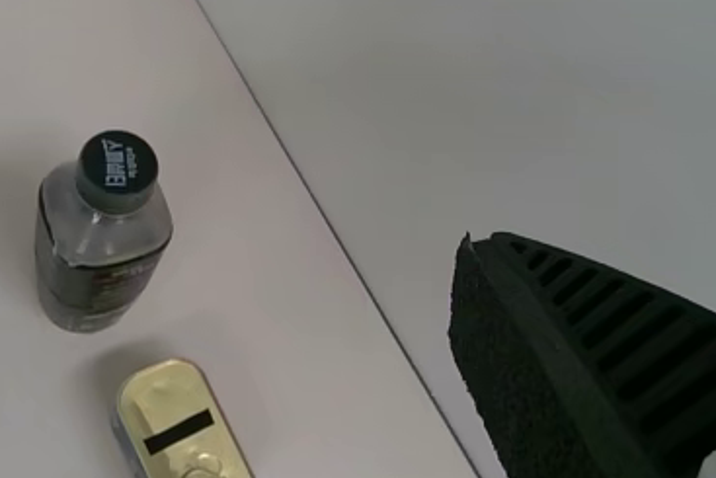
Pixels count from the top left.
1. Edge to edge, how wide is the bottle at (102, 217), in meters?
Around 0.074 m across.
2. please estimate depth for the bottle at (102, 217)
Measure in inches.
It's roughly 15.3 in from the lens.
